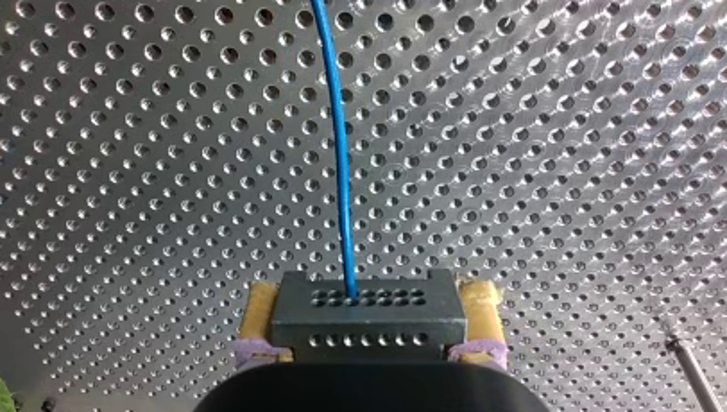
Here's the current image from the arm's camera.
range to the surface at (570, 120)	11.9 in
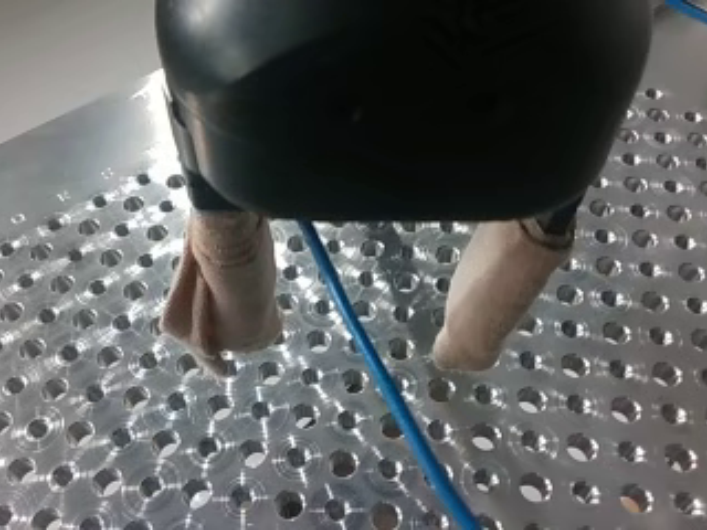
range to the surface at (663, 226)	10.2 in
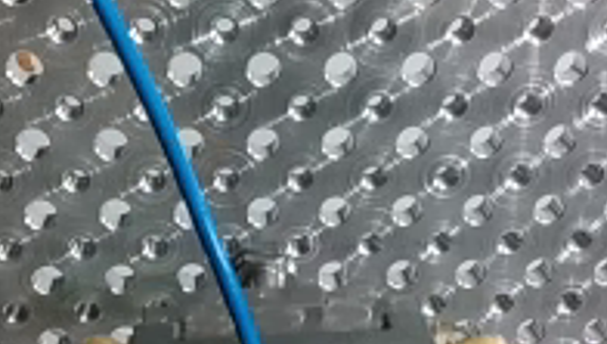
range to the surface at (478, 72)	9.6 in
